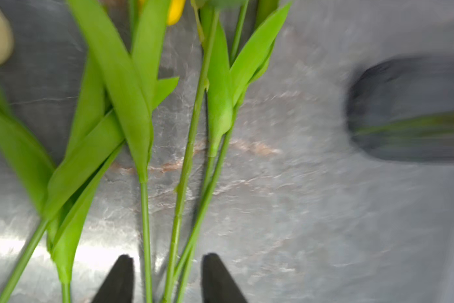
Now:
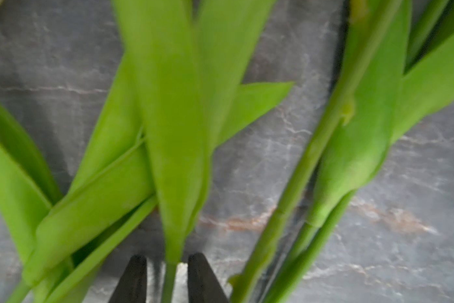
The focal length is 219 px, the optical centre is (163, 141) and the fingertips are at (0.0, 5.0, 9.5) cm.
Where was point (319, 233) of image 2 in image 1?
[217, 163]
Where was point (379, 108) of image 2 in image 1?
[224, 86]
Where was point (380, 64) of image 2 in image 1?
[218, 62]
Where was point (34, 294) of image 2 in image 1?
[48, 231]
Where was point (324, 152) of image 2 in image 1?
[206, 113]
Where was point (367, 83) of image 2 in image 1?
[214, 74]
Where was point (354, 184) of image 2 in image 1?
[225, 128]
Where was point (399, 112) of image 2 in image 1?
[233, 86]
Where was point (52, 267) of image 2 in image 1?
[61, 206]
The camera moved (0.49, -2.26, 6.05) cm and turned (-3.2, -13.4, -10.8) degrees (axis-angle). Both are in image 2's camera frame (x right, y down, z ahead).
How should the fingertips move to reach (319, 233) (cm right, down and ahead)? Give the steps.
Match in image 1: (217, 163)
Lens distortion: small
Corrected for the turn = (217, 163) rotated by (3.2, 13.4, 10.8) degrees = (270, 168)
Parallax in y = 168 - 233 = -65 px
Pixels from centre = 168 - 141 = 27 px
Depth = (focal length * move down - pixels from centre * move ahead) / parallax = (219 * (-2.26) - 27 * 6.05) / (-65) = (-494.94 - 163.35) / (-65) = -658.29 / (-65) = 10.1 cm
Right of the camera ~ 7.2 cm
Down from the camera ~ 4.0 cm
From the fingertips = (right, down, depth) - fingertips = (7.2, 4.0, 10.1) - (0.0, 5.0, 9.5) = (7.2, -1.0, 0.6) cm
Would the fingertips close on that exact spot? no
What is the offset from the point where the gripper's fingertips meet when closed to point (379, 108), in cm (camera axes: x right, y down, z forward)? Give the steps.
Match in image 1: (224, 86)
Lens distortion: small
Corrected for the turn = (224, 86) rotated by (3.2, 13.4, 10.8) degrees = (298, 85)
Parallax in x = 298 - 379 = -81 px
Pixels from centre = 298 - 163 = 135 px
Depth = (focal length * move right - pixels from centre * move ahead) / parallax = (219 * 0.49 - 135 * 6.05) / (-81) = (107.31 - 816.75) / (-81) = -709.44 / (-81) = 8.8 cm
Right of the camera = (x - centre x) * depth / focal length = (379 - 163) * 8.8 / 219 = 8.7 cm
Down from the camera = (y - centre y) * depth / focal length = (108 - 141) * 8.8 / 219 = -1.3 cm
From the fingertips = (right, down, depth) - fingertips = (8.7, -1.3, 8.8) - (0.0, 5.0, 9.5) = (8.7, -6.3, -0.7) cm
Would the fingertips close on that exact spot? no
